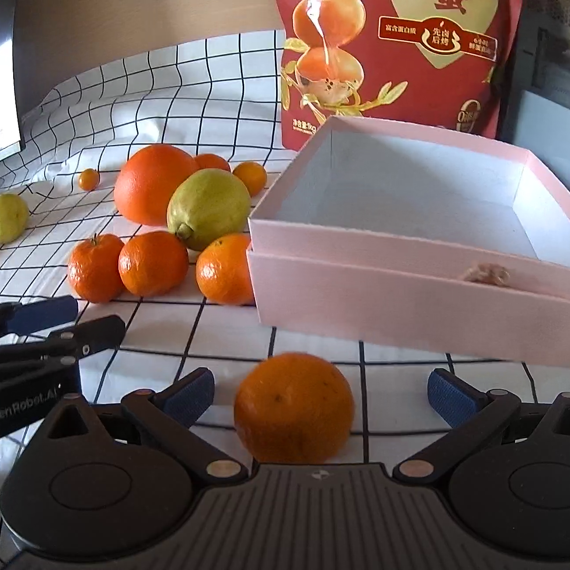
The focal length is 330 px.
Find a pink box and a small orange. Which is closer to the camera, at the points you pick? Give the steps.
Pink box: pixel (395, 218), depth ~ 26.2 cm
Small orange: pixel (293, 404), depth ~ 10.8 cm
Comparison: 10.8 < 26.2
Answer: small orange
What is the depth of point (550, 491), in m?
0.041
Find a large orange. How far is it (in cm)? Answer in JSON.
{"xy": [147, 183], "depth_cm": 21.8}
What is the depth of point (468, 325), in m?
0.151
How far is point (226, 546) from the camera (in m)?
0.037
